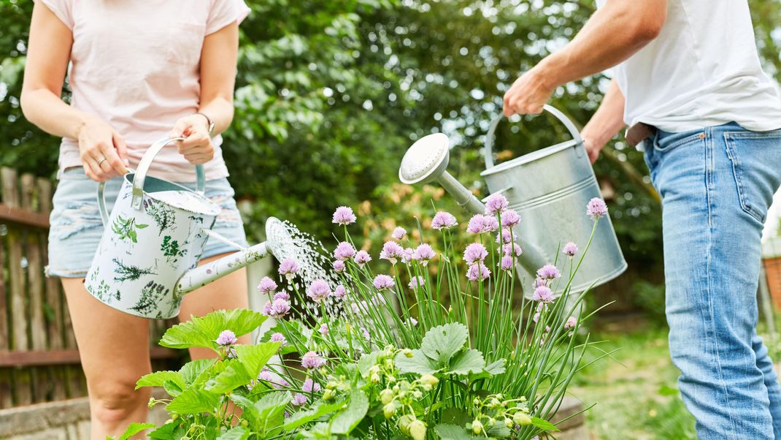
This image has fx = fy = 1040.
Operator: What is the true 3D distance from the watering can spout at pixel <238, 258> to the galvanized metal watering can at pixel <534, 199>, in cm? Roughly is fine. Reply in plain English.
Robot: Around 58 cm, point to point.
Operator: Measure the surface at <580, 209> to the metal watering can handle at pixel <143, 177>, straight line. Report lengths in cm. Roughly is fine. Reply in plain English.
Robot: ~84 cm
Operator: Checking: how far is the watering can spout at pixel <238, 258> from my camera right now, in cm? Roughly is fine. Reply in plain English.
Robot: Maybe 187 cm.
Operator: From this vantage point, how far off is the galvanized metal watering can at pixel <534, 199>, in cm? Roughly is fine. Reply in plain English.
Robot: It's 203 cm away.
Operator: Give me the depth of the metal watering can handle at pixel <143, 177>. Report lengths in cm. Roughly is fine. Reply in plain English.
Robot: Looks like 186 cm.
